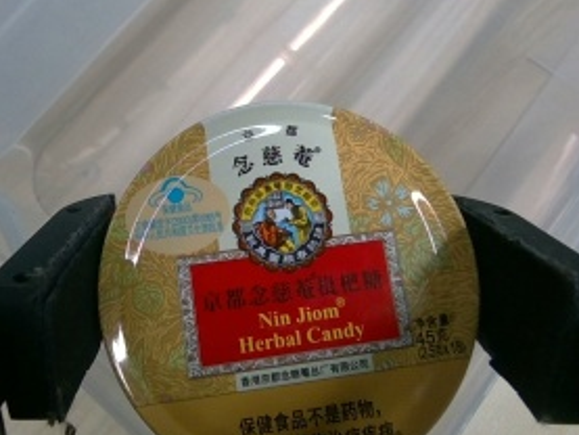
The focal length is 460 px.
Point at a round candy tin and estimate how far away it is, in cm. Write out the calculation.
Pixel: (287, 287)
Endpoints: (101, 273), (475, 273)
Apparent span = 475 - 101 = 374 px
True span ~ 6.6 cm
Distance = focal length * true span / apparent span = 460 * 6.6 / 374 = 8.1 cm
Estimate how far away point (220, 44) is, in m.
0.234
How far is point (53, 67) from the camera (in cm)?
23.4
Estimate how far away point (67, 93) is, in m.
0.231
